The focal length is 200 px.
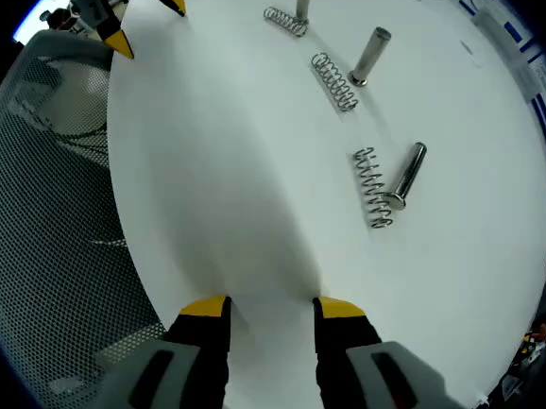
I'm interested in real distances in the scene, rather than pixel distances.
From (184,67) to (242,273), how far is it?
17.7cm

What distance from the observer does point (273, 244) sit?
0.121m

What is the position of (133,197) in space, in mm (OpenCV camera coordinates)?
(-106, -5, 125)

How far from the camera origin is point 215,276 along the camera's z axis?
0.120 metres

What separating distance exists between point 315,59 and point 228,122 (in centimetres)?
9.3

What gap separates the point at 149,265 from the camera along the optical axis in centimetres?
12.1

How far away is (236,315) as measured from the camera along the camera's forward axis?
11.8 centimetres

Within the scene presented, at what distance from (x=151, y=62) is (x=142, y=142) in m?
0.098

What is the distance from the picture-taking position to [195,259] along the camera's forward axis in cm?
12.1

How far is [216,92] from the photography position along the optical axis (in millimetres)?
130

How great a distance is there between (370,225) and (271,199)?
68 mm

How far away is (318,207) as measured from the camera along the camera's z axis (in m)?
0.123

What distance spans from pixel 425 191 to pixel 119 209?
0.243 metres

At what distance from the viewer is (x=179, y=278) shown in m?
0.120

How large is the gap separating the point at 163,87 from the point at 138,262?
14.6 cm

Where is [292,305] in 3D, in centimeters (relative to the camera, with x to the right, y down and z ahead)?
(1.3, 6.6, 11.8)

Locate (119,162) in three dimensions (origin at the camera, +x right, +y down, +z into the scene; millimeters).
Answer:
(-128, -35, 127)

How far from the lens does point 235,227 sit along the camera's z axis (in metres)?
0.122
